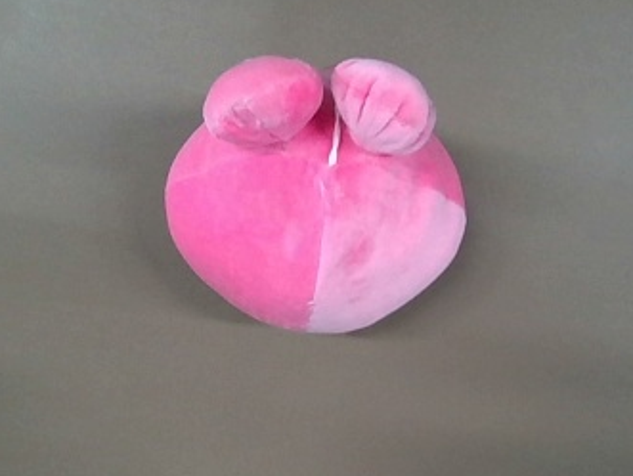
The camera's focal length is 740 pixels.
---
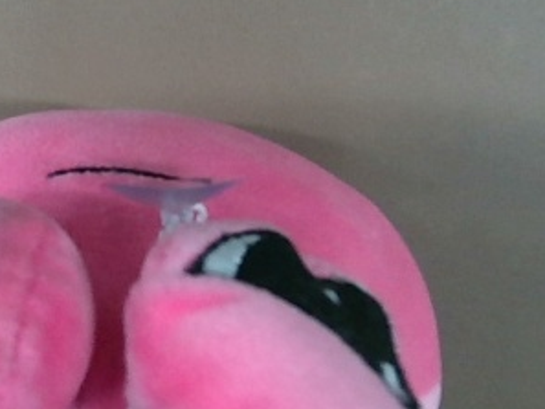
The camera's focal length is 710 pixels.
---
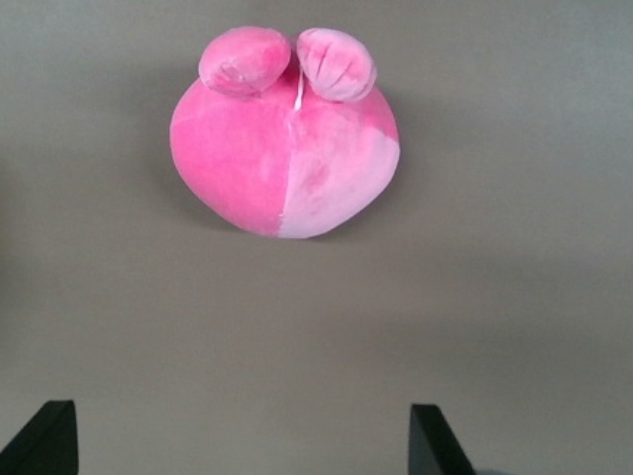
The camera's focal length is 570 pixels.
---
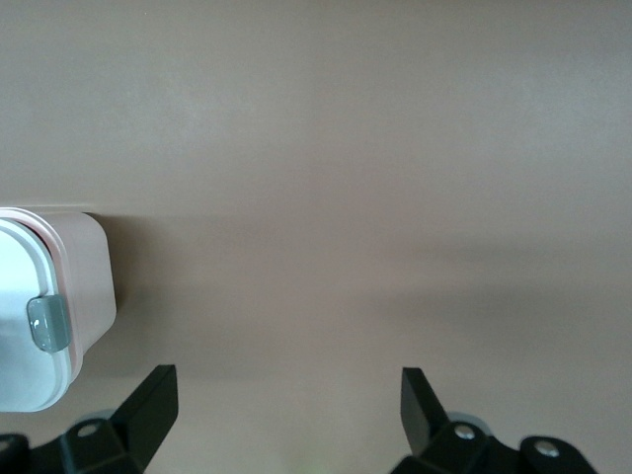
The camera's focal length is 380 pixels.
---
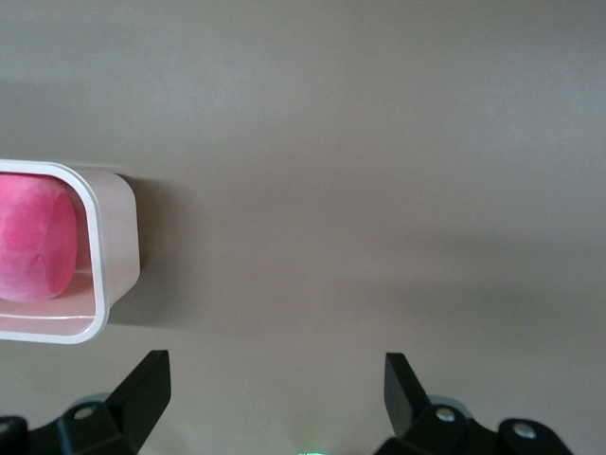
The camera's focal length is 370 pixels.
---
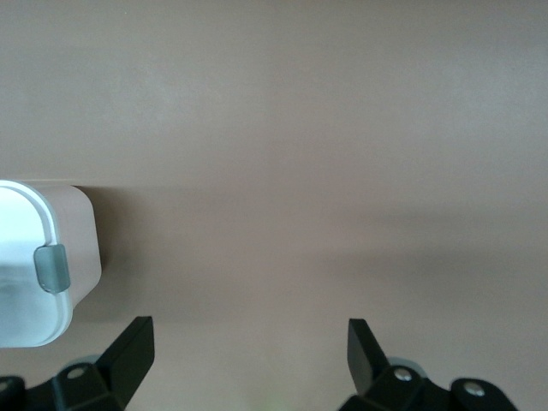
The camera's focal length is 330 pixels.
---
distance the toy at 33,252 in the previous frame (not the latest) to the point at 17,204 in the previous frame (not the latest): 6.4 centimetres
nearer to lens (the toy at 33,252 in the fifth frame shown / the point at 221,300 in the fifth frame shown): The toy at 33,252 in the fifth frame shown
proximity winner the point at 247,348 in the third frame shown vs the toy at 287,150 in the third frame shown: The toy at 287,150 in the third frame shown
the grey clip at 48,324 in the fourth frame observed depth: 43.6 centimetres
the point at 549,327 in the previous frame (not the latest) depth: 56.6 centimetres
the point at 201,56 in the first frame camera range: 52.8 centimetres
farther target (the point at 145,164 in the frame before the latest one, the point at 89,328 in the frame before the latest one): The point at 145,164 in the frame before the latest one
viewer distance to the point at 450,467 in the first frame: 56.1 centimetres
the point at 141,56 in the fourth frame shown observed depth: 52.4 centimetres
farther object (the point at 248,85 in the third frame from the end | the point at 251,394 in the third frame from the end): The point at 251,394 in the third frame from the end
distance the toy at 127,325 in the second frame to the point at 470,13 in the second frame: 19.4 centimetres
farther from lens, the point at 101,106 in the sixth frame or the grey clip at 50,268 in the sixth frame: The point at 101,106 in the sixth frame
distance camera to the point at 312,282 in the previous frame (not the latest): 58.3 centimetres
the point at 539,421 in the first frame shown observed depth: 55.6 centimetres
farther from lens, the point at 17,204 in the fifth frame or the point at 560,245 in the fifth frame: The point at 560,245 in the fifth frame
